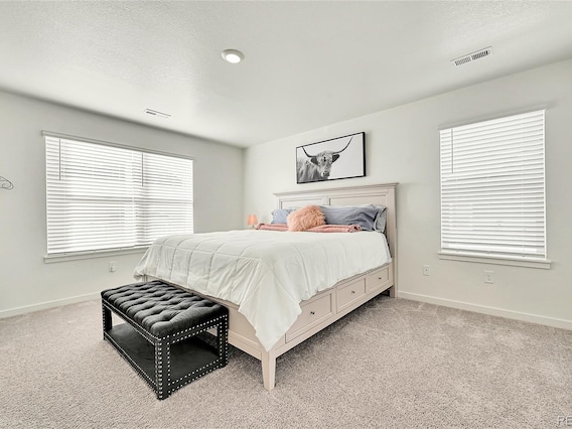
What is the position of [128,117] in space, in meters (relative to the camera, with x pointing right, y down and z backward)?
(-2.11, -1.31, -3.81)

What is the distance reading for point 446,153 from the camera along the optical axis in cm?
306

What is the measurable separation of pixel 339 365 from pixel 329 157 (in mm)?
2937

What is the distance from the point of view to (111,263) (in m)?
3.84

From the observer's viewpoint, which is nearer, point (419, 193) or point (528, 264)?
point (528, 264)

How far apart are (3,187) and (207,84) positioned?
8.13ft

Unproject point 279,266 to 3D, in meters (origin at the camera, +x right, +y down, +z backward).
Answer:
(-0.04, 0.34, -1.81)

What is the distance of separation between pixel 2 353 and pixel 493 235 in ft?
14.7

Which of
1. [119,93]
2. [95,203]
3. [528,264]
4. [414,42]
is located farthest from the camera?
[95,203]

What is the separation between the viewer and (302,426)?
1.40 meters

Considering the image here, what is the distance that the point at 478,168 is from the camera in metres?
2.84

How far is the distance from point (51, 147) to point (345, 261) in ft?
12.1

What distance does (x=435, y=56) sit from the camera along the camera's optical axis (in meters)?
2.33

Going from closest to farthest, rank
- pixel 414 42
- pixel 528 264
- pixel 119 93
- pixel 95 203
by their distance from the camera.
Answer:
1. pixel 414 42
2. pixel 528 264
3. pixel 119 93
4. pixel 95 203

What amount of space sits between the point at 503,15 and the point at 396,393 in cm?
261

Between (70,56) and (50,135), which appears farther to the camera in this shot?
(50,135)

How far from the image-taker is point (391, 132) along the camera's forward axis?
3497mm

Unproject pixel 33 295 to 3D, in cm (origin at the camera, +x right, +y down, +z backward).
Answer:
(-285, 92, -326)

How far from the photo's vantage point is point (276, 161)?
196 inches

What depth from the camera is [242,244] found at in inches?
87.0

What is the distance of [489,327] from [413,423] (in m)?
1.64

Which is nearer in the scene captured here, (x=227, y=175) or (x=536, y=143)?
(x=536, y=143)

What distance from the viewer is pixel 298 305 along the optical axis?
5.99 ft
